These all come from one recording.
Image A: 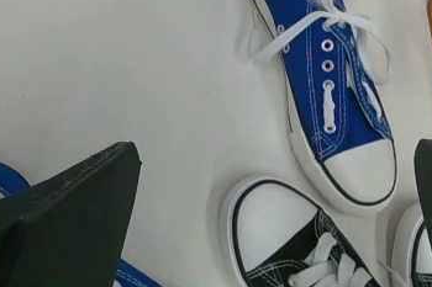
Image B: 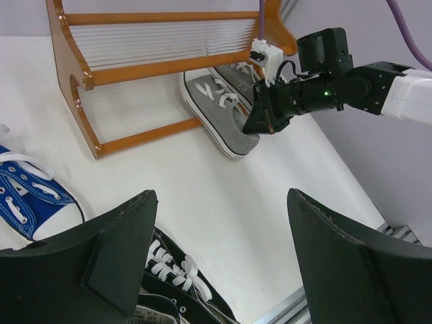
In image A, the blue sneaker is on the right.
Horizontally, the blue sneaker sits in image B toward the left.
